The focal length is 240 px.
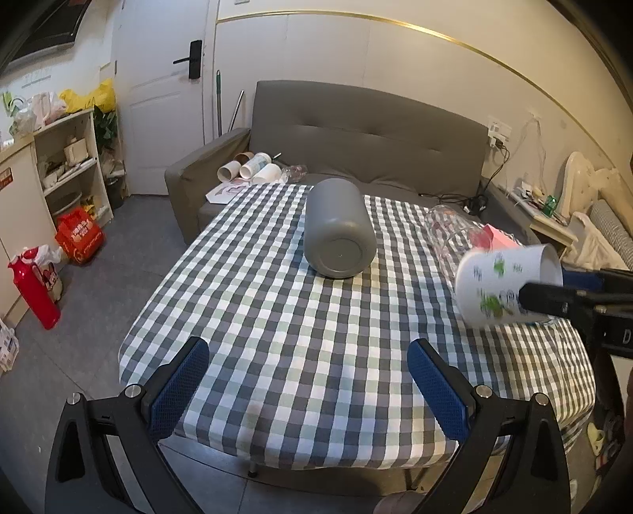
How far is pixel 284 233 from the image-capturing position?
294 mm

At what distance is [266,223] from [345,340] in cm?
18.8

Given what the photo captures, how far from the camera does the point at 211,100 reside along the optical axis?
1.03 m

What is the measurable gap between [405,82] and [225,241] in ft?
3.86

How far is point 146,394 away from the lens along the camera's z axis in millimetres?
61

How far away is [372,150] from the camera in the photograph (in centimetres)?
97.7

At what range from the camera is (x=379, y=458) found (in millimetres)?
115

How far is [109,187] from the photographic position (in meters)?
1.27

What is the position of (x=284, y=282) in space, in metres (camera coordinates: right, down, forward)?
(-0.022, 0.011, 0.230)

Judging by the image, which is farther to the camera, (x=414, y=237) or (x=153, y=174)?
(x=153, y=174)

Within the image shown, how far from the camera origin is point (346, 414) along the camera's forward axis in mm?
140

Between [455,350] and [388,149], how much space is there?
1024 millimetres

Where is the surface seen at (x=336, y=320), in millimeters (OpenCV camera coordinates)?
(24, 42, 202)

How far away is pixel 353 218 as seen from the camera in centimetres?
21.0

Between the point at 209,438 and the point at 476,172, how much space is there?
1.33 meters

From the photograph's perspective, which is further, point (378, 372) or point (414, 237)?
point (414, 237)

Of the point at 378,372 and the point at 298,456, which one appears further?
the point at 378,372

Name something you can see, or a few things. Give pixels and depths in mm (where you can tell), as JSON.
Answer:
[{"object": "grey cylinder", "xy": [338, 227], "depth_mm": 204}, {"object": "clear plastic cup", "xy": [447, 229]}, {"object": "grey sofa", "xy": [356, 134], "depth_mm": 956}]
